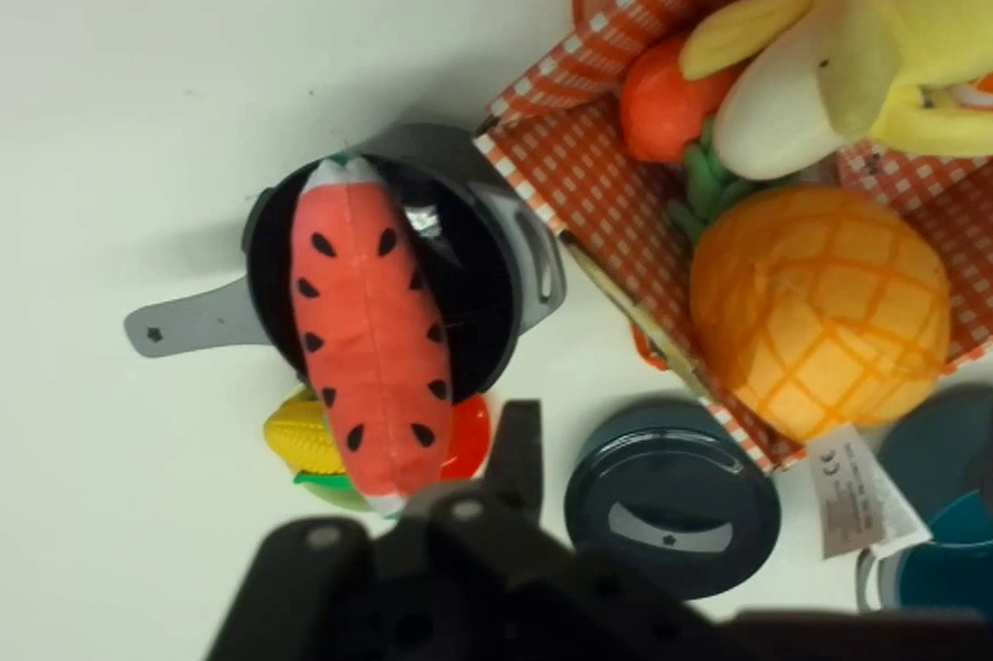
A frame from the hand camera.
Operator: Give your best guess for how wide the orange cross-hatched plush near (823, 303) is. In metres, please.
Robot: 0.089
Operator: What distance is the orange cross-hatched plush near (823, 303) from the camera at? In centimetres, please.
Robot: 26.1
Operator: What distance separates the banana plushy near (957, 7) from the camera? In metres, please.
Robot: 0.250
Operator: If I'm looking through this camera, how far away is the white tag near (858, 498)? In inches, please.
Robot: 10.2
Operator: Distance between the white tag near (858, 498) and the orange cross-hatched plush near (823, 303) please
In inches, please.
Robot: 2.5
